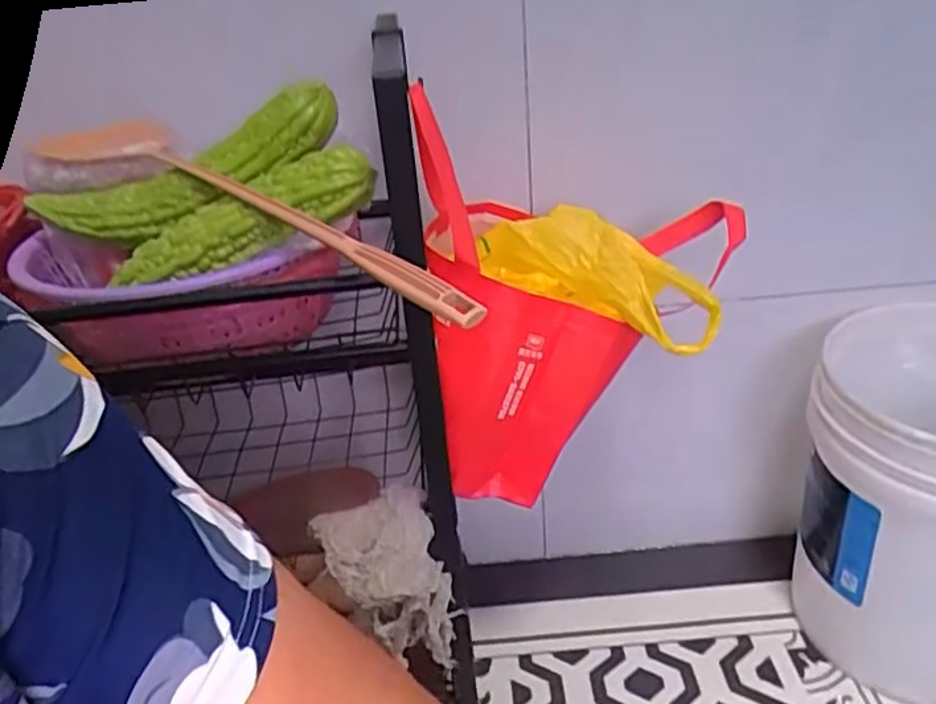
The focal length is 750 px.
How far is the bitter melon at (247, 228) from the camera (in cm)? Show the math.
Opposite edges: (111, 283), (369, 164)
Actual size ~ 21.0 cm
Size in pixels = sqrt((369 - 111)**2 + (283 - 164)**2) = 284 px
Depth = focal length * actual size / size in pixels = 750 * 21.0 / 284 = 55.5 cm
